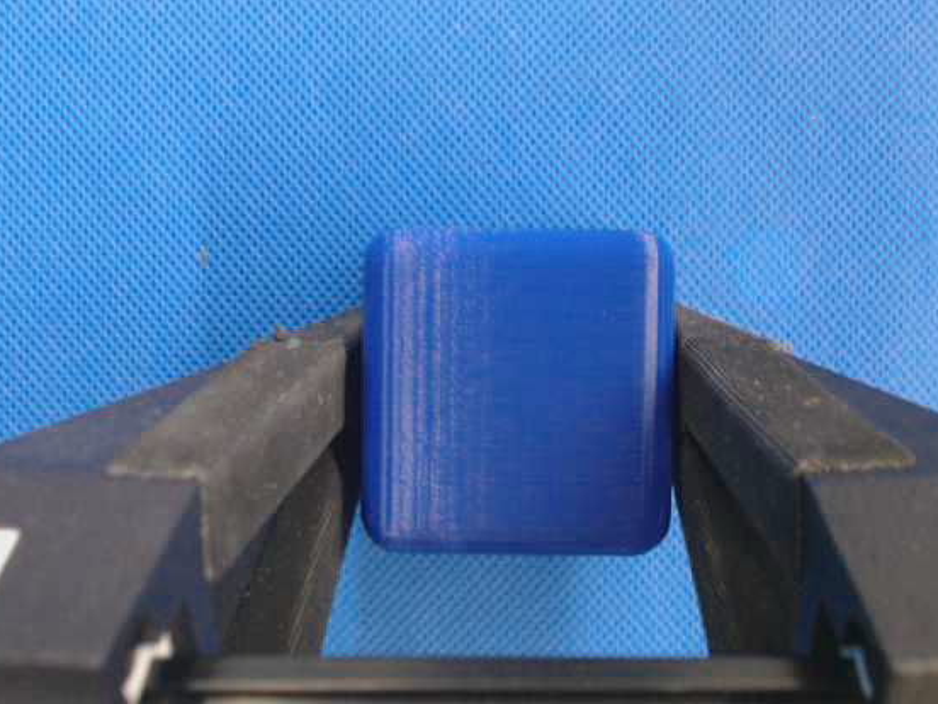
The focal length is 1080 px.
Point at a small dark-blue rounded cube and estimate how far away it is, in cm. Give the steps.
Location: (517, 390)
Edge pixels: (516, 553), (520, 232)
Size in pixels = √((520 - 516)² + (553 - 232)²) = 321 px
Physical size ≈ 3.9 cm
Depth = focal length × physical size / size in pixels = 1080 × 3.9 / 321 = 13.1 cm
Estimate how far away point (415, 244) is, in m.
0.13
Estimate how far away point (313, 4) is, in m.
0.17
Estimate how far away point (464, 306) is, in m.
0.13
